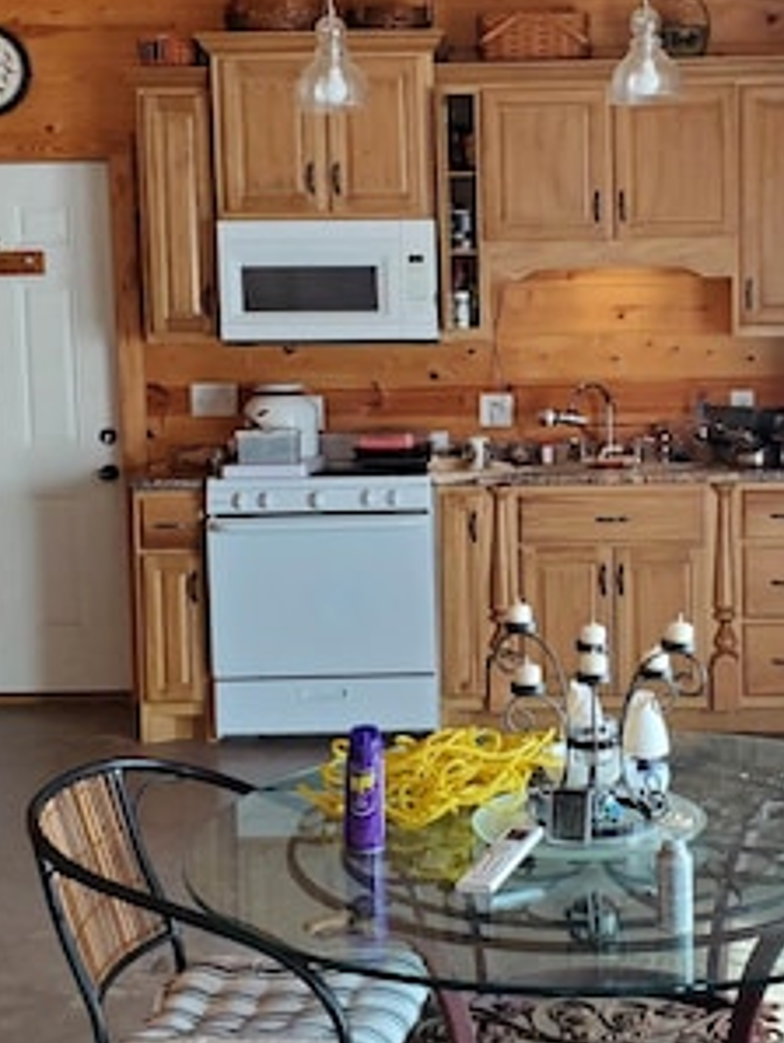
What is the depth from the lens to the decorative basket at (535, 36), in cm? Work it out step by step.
Edge pixels: (477, 40), (590, 38)
Actual span across the line of sight: about 38.7 cm
Span in pixels = sqrt((590 - 477)^2 + (40 - 38)^2) = 113 px
Focal length: about 1530 px
Distance from the camera = focal length * actual span / span in pixels = 1530 * 38.7 / 113 = 524.0 cm
